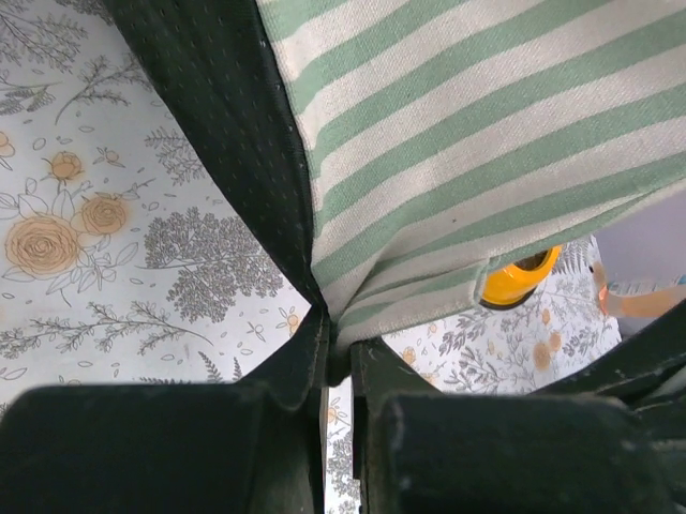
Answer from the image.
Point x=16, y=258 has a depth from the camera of 26 centimetres.
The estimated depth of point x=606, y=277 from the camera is 69 centimetres.
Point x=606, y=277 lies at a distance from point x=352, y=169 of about 71 centimetres.
